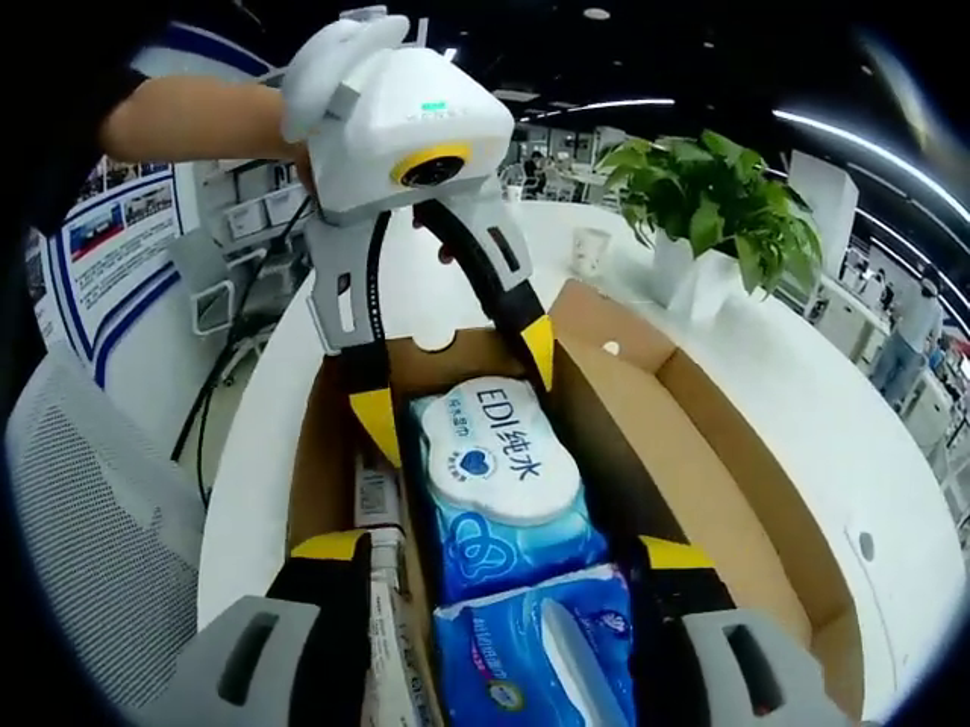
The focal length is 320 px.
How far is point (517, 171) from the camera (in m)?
4.485
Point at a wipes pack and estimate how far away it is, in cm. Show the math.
Location: (503, 483)
Opposite edges: (432, 498), (575, 465)
Span in the image = √((575 - 432)² + (498 - 465)²) = 147 px
Physical span ≈ 7.3 cm
Depth = focal length × physical span / span in the image = 320 × 7.3 / 147 = 15.9 cm
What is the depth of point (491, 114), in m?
0.074
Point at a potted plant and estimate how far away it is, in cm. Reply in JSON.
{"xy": [694, 197], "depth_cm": 31.7}
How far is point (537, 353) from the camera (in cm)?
17.6
